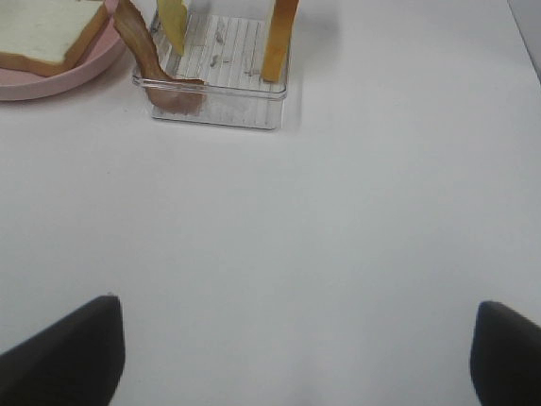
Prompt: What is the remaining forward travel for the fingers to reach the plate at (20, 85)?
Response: 325 mm

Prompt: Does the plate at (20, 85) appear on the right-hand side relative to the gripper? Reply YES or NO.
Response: NO

